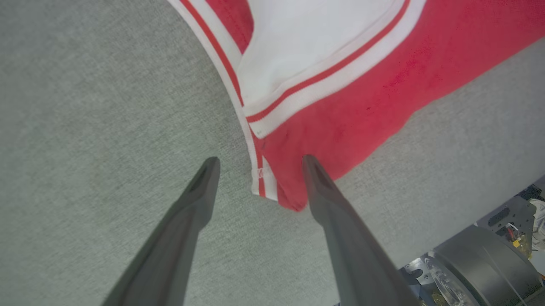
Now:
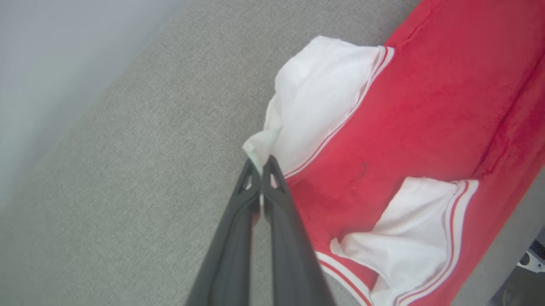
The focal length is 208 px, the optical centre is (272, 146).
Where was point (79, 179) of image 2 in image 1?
out of view
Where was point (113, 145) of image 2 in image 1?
out of view
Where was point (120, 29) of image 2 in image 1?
out of view
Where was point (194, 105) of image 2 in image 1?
out of view
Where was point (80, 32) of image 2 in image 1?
out of view
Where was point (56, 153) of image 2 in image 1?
out of view
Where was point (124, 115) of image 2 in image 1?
out of view
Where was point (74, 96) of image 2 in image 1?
out of view
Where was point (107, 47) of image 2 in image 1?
out of view
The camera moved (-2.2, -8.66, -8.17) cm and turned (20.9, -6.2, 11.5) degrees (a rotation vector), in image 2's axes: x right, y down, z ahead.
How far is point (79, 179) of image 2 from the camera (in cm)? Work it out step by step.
Match in image 1: out of view, so can't triangulate
Estimated depth ≈ 23.6 cm
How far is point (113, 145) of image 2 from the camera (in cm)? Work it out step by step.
Match in image 1: out of view, so can't triangulate
Estimated depth ≈ 24.0 cm
